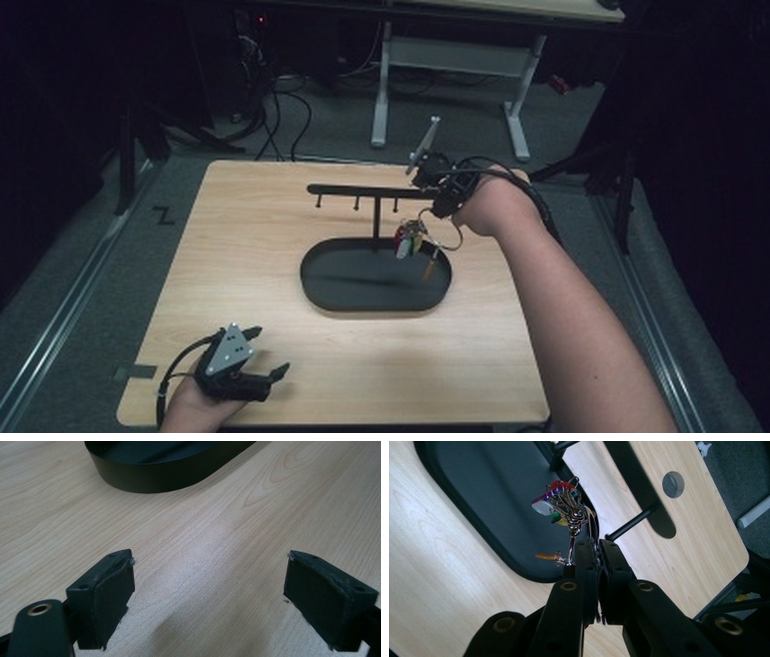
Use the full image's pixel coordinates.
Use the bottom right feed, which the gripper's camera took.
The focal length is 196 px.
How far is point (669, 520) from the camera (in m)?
0.132
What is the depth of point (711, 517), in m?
0.394
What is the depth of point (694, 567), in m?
0.393
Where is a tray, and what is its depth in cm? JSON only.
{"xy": [479, 485], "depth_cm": 27.8}
